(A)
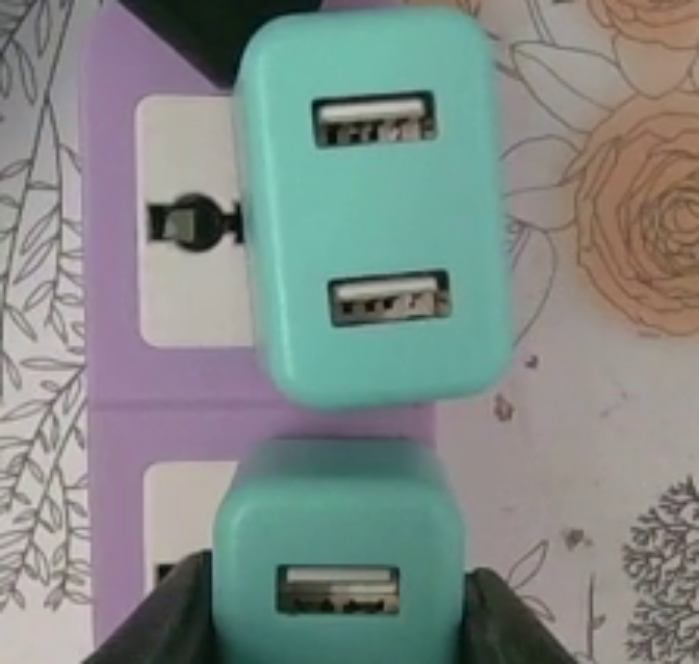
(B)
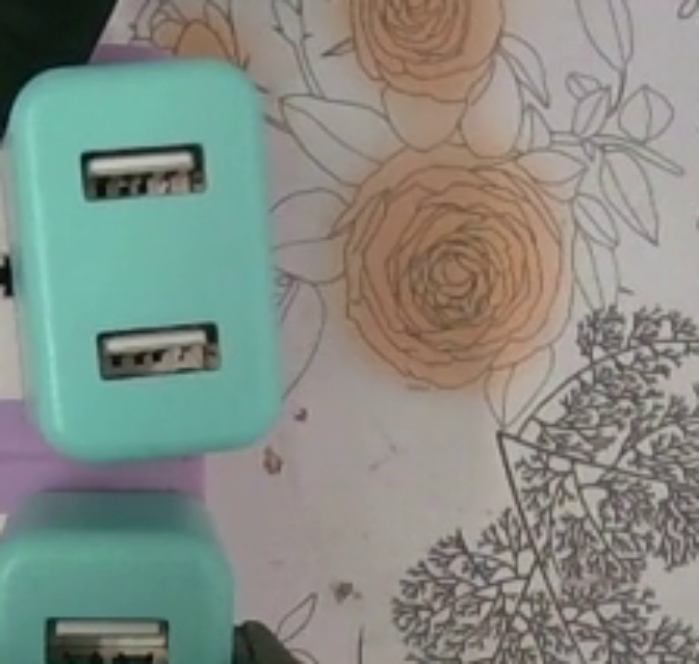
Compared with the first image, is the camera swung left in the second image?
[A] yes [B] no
[B]
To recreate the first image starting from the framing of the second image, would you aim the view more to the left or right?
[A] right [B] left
[B]
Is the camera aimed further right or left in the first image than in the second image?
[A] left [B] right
[A]
